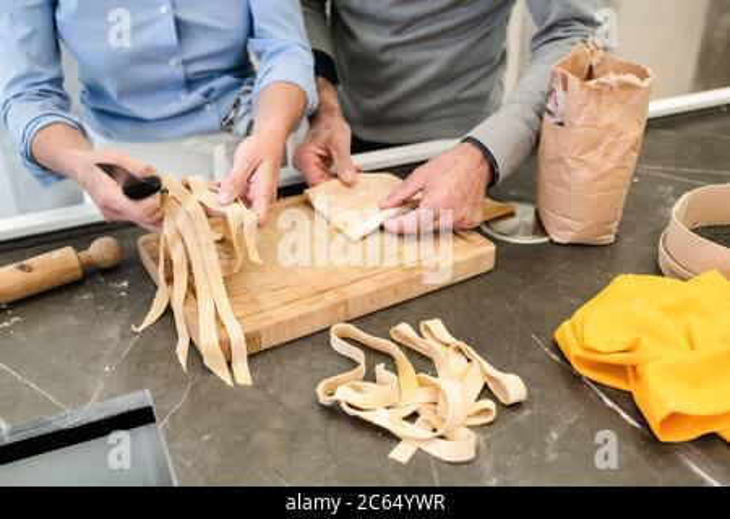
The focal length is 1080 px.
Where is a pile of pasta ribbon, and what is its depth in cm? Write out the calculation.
Location: (205, 271)
Edges: (193, 177), (223, 380)
Size in pixels = sqrt((223 - 193)^2 + (380 - 177)^2) = 205 px
Actual size ≈ 20.8 cm
Distance from the camera = focal length * actual size / size in pixels = 1080 * 20.8 / 205 = 109.6 cm
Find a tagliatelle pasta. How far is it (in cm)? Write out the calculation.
Location: (420, 390)
Edges: (323, 380), (521, 401)
Size in pixels = sqrt((521 - 323)^2 + (401 - 380)^2) = 199 px
Actual size ≈ 18.3 cm
Distance from the camera = focal length * actual size / size in pixels = 1080 * 18.3 / 199 = 99.3 cm
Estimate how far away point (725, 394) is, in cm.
96.4
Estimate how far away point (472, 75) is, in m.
1.49
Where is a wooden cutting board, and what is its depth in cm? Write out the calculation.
Location: (330, 278)
Edges: (154, 281), (492, 255)
Size in pixels = sqrt((492 - 154)^2 + (281 - 255)^2) = 339 px
Actual size ≈ 35.4 cm
Distance from the camera = focal length * actual size / size in pixels = 1080 * 35.4 / 339 = 112.8 cm
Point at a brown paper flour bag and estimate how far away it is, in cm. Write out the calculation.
Location: (589, 143)
Edges: (573, 242), (605, 51)
Size in pixels = sqrt((605 - 573)^2 + (242 - 51)^2) = 194 px
Actual size ≈ 20.9 cm
Distance from the camera = focal length * actual size / size in pixels = 1080 * 20.9 / 194 = 116.4 cm
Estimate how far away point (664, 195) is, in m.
1.34
